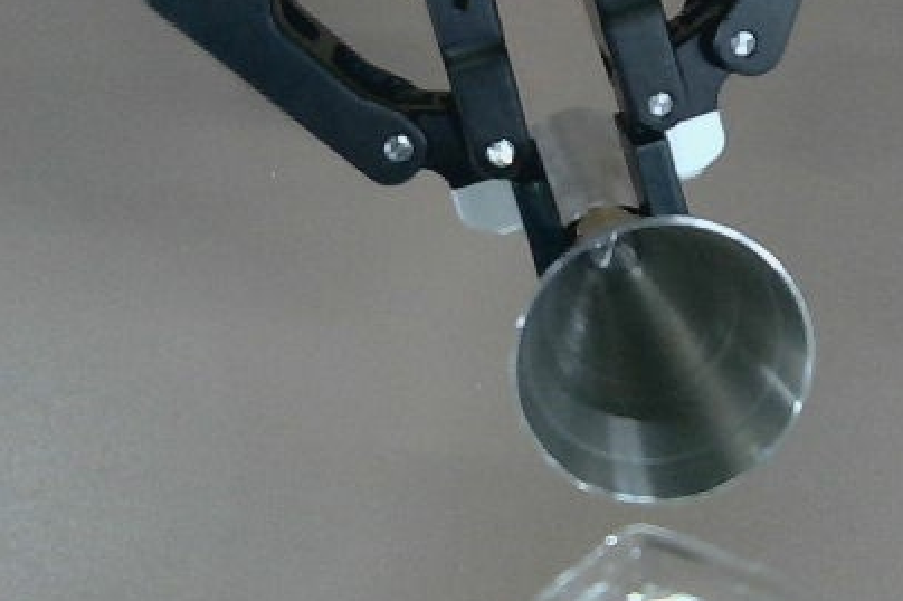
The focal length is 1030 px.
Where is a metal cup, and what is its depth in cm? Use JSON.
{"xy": [667, 334], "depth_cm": 19.9}
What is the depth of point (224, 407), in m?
0.372
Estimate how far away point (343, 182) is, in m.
0.372
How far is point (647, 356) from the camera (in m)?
0.197
